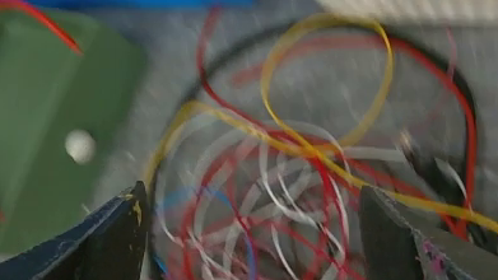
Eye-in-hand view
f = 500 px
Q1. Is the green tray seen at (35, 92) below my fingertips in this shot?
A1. No.

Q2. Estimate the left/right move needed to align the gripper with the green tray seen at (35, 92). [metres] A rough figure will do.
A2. 0.21 metres left, roughly.

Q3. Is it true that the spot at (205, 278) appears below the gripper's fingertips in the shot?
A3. Yes.

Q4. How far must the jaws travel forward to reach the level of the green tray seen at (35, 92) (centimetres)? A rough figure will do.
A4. Something like 25 centimetres.

